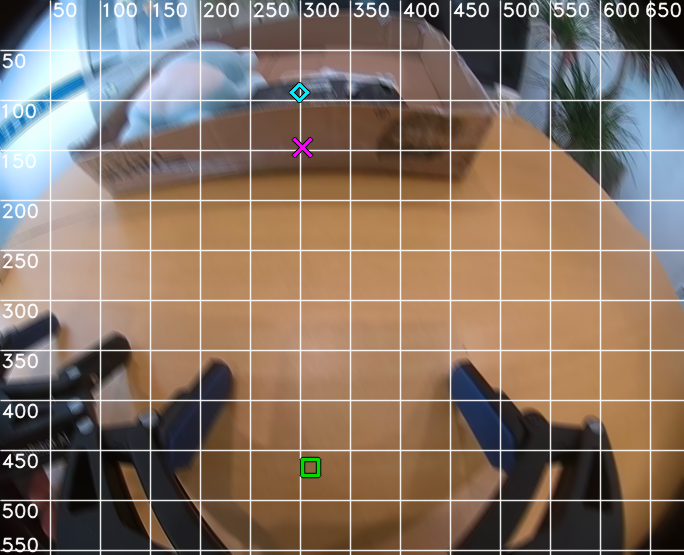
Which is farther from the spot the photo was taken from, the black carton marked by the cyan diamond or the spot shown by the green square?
The black carton marked by the cyan diamond.
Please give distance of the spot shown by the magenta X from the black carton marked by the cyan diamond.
7.1 cm.
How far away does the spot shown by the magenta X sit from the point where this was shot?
19.1 cm.
